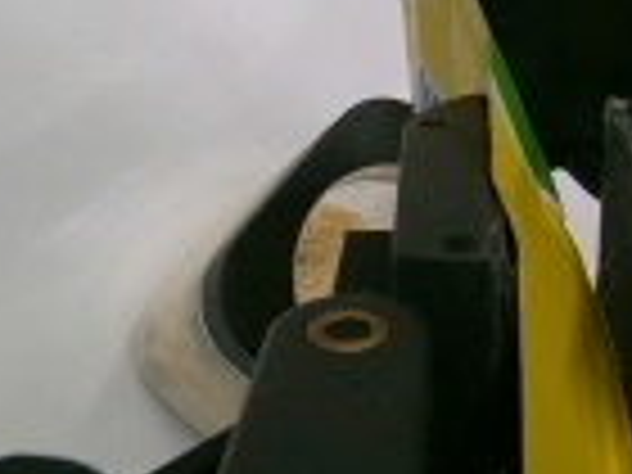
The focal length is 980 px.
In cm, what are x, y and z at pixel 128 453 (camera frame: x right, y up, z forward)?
(-4.8, -5.7, 27.2)

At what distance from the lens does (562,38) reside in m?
0.211

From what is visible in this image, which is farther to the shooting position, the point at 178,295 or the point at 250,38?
the point at 250,38

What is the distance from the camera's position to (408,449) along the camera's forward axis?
6.4 centimetres

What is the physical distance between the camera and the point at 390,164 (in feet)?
0.741

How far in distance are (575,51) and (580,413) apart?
0.147m

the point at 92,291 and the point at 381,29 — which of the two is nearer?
the point at 92,291

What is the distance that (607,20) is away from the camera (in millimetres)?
202

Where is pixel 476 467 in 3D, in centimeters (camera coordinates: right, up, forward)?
(1.4, -1.9, 8.4)

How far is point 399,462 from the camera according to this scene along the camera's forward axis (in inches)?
2.45

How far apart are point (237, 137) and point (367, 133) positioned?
8.6 centimetres

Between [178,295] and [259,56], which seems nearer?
[178,295]

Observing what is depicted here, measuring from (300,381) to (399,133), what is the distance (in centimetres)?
16.4

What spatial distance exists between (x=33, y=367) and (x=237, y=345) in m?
0.081

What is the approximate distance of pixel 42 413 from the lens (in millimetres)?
267

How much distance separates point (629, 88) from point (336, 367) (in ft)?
0.519

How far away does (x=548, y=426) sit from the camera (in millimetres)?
80

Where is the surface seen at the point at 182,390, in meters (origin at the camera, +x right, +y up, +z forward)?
(-0.033, -0.039, 0.261)

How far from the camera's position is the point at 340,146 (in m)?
0.224

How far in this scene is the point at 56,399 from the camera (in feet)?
0.882
